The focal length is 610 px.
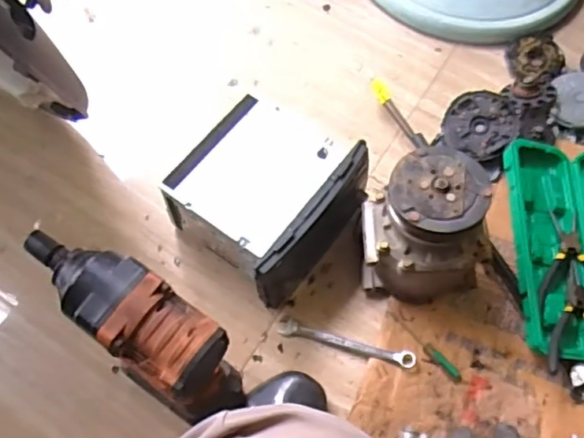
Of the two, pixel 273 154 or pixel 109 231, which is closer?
pixel 273 154

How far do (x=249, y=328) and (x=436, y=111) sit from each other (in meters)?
0.431

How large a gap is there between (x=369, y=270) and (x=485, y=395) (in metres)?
0.209

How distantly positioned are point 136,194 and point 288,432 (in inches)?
25.18

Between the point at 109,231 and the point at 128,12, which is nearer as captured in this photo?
the point at 109,231

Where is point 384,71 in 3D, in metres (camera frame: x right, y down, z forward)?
(0.142, -0.225, 0.938)

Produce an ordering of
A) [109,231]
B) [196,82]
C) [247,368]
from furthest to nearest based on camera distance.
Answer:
[196,82] > [109,231] > [247,368]

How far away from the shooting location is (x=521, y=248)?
0.767 m

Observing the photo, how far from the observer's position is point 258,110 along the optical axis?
77.6 cm

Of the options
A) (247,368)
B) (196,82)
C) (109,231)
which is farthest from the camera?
(196,82)

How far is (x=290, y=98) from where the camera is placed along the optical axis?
923 millimetres

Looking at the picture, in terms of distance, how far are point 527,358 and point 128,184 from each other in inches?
22.93

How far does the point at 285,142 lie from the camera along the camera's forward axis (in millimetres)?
757

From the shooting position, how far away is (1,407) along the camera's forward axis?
713 mm

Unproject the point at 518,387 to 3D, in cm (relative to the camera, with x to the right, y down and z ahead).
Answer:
(27.9, 20.8, 74.0)

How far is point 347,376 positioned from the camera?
0.743 meters

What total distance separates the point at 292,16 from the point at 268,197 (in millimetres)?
401

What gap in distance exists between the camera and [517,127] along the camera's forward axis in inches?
33.64

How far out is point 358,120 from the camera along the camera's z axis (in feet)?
2.953

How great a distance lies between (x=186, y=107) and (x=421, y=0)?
0.410 m

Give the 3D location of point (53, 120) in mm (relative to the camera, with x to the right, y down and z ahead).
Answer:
(-346, -143, 886)

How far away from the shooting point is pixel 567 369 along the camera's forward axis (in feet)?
2.433
